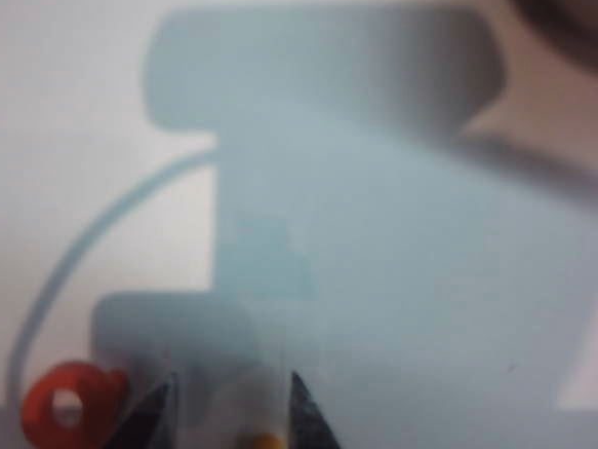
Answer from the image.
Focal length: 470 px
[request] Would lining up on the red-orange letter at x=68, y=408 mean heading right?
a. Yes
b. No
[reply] b
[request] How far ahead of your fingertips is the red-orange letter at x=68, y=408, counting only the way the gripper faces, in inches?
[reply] 0.3 inches
